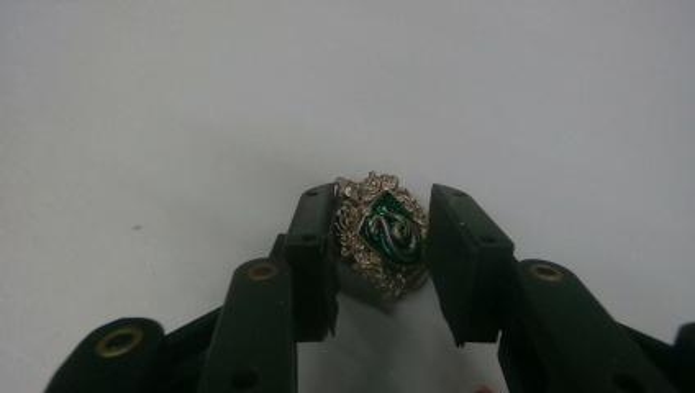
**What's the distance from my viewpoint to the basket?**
No basket in view, so I can't say.

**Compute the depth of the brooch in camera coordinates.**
9.2 centimetres.

